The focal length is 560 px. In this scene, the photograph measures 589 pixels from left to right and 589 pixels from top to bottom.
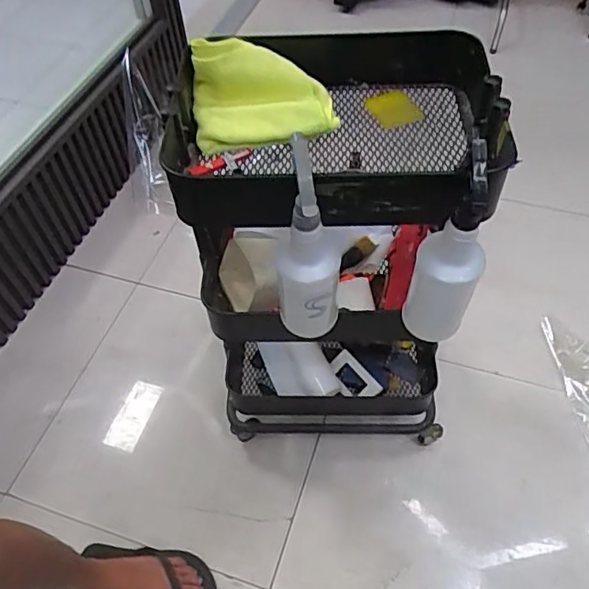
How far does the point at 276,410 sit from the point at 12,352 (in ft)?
2.490

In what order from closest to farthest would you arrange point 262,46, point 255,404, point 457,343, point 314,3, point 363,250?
point 262,46, point 363,250, point 255,404, point 457,343, point 314,3

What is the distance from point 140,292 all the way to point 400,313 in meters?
0.909

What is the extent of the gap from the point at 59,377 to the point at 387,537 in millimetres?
884

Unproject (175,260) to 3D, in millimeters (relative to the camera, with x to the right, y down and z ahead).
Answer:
(-337, -98, 1600)

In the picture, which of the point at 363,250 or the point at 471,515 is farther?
the point at 471,515

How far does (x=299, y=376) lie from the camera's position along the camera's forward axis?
1159 millimetres

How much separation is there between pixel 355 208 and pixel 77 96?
132.2 centimetres

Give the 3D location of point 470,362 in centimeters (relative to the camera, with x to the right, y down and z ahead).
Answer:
(42.5, 16.5, 136.4)

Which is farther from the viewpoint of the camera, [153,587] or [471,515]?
[471,515]

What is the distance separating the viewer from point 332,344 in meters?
1.236

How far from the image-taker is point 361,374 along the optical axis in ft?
3.823

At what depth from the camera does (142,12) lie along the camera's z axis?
1.839 m

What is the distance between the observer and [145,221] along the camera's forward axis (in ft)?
5.478

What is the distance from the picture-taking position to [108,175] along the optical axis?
1.666 meters

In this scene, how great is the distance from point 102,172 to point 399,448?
3.717 feet

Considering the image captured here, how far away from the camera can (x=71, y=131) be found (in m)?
1.595

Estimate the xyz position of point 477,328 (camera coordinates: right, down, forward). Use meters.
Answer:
(0.450, 0.085, 1.389)

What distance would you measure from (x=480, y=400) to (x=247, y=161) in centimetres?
85.6

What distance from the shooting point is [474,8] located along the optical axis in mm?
2262

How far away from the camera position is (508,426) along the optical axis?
1.281 m

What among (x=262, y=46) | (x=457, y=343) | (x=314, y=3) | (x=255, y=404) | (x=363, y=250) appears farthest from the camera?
(x=314, y=3)
